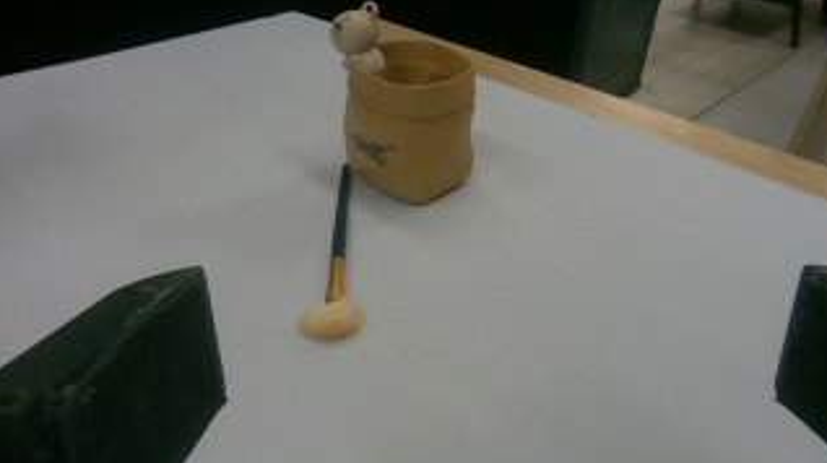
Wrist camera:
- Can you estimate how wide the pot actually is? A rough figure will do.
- 8 cm
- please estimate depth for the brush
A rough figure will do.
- 31 cm
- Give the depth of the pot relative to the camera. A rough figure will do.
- 32 cm
